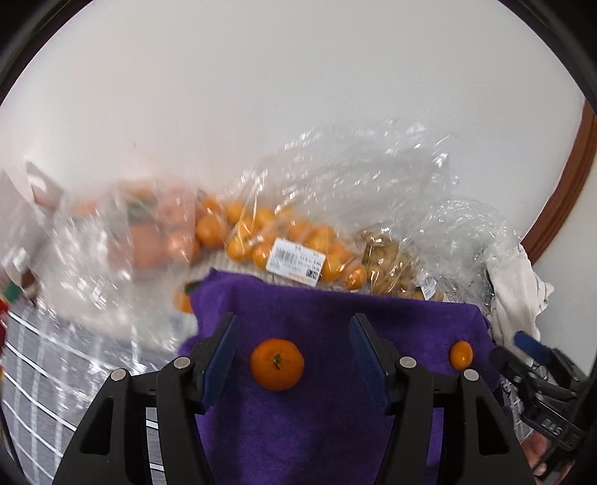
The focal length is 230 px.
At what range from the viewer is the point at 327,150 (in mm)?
234

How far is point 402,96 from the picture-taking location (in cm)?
21.2

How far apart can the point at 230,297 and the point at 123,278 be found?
0.331ft

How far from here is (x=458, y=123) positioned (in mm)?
227

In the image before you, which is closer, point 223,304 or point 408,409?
point 408,409

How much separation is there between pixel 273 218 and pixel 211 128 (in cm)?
14.0

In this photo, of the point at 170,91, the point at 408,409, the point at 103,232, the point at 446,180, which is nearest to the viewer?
the point at 408,409

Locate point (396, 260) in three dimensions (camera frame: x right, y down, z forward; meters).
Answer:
(0.126, 0.003, 0.268)

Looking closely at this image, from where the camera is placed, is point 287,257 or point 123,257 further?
point 287,257

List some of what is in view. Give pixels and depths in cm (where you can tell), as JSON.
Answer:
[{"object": "mandarin", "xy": [277, 364], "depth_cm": 15.4}, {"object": "grey checked cover", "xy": [44, 373]}, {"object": "small kumquat", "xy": [460, 355], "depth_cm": 20.1}, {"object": "purple towel", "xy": [321, 418], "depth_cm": 15.9}]

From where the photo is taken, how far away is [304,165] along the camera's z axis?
0.24 metres

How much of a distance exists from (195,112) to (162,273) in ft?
0.63

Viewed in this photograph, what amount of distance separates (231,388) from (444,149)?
1.274ft

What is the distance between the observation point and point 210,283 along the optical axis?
0.21 metres

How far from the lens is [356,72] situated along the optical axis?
19.4 centimetres

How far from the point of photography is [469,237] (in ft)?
0.97

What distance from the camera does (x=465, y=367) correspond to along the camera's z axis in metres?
0.20

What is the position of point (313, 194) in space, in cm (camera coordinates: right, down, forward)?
(2.1, -7.4, 25.9)
